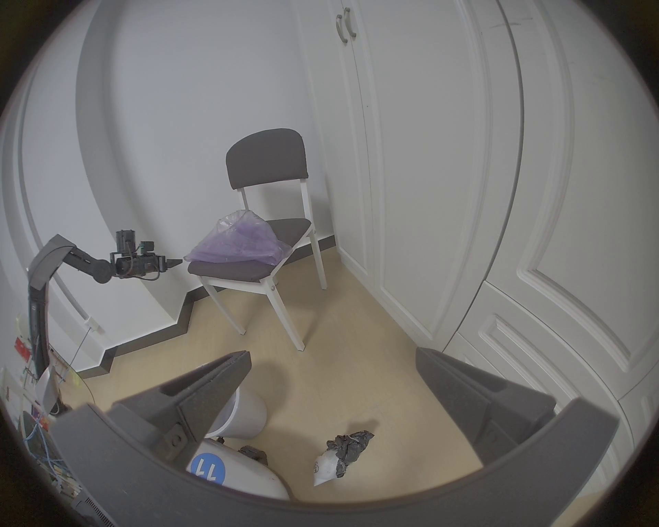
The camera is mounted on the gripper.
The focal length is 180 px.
### Which of these is closer to the viewer: point column 243, row 152 or point column 441, row 245?
Point column 441, row 245.

### Along the viewing direction, how far away is point column 457, row 293? Roughly is fine.
36 centimeters.

### In this picture, how far from the camera is point column 368, row 409? Roughly is fine.
48 centimeters.

### distance camera point column 201, row 304
Roughly is fine.
102 centimeters.

